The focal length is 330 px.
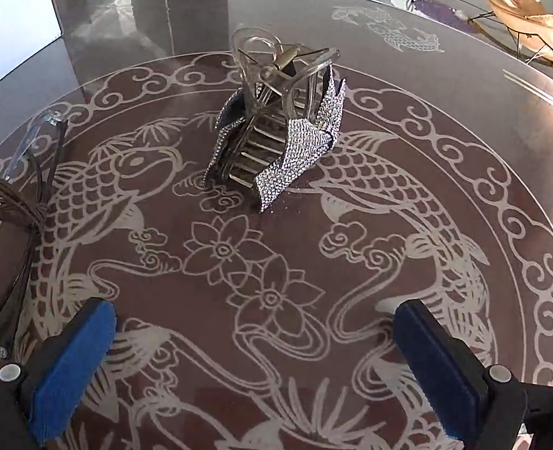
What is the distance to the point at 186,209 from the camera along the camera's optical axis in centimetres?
13.6

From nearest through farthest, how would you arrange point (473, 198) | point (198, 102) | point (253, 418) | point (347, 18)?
point (253, 418), point (473, 198), point (198, 102), point (347, 18)

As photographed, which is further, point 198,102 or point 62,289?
point 198,102

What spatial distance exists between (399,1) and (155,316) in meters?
2.495

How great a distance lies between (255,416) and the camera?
9.4cm

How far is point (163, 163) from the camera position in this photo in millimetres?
150

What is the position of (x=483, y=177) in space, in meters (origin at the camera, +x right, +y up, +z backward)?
(0.117, 0.024, -0.158)

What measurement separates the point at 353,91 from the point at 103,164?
0.498 ft

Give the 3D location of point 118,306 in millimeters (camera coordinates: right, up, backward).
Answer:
(-58, -31, -110)

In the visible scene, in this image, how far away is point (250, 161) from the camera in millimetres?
129

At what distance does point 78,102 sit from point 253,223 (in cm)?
14.9

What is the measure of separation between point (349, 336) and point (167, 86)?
0.569ft

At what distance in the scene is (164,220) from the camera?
0.434ft

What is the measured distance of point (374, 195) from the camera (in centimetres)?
14.6

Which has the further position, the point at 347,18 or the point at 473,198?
the point at 347,18

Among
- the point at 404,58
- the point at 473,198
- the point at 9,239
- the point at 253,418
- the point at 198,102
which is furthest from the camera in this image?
the point at 404,58

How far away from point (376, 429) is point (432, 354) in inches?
1.32

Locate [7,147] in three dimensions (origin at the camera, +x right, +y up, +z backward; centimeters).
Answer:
(-17.0, 4.6, -15.3)

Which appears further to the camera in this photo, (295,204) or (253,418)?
(295,204)

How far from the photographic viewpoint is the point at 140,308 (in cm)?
11.1

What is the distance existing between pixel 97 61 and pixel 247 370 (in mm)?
243

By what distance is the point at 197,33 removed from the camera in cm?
22.9

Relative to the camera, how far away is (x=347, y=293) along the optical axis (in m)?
0.120
